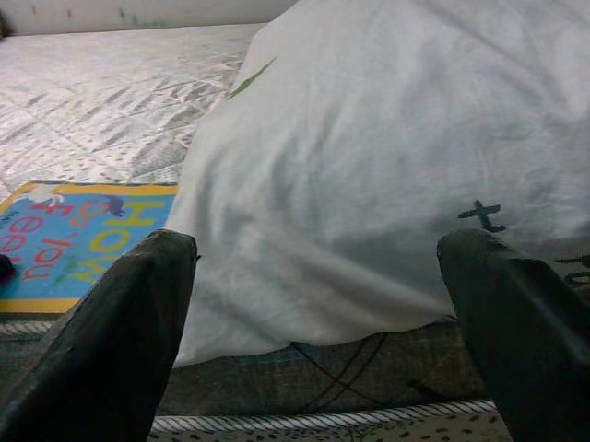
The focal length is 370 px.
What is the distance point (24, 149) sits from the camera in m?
0.493

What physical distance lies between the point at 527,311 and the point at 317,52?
0.210 metres

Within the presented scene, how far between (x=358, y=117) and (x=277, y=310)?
11.1cm

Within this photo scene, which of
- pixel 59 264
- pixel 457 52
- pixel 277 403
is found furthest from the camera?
pixel 59 264

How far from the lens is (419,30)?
0.205 metres

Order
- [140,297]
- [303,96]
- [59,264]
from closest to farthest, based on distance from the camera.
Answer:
[140,297], [303,96], [59,264]

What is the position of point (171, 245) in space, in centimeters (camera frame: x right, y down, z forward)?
(-2.9, 0.6, 8.7)

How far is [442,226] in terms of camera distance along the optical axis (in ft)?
0.584

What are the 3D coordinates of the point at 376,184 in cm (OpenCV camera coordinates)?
(3.8, -1.6, 18.4)

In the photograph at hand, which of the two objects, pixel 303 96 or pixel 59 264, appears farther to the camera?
pixel 59 264

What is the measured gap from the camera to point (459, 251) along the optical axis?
0.298 feet

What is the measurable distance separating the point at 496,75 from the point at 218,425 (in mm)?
264

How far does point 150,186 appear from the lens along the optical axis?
39.4 centimetres

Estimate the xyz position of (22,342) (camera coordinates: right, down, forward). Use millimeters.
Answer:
(-178, 80, 241)

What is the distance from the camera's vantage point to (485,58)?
179 mm

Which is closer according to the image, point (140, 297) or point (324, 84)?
point (140, 297)

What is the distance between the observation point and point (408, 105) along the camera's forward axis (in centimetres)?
18.5

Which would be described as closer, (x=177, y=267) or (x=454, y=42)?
(x=177, y=267)

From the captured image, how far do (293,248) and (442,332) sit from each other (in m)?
0.113

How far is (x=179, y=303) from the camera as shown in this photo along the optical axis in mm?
88

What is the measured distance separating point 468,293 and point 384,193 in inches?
3.95

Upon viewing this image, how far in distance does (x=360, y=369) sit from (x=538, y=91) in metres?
0.180

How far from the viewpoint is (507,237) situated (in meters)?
0.173
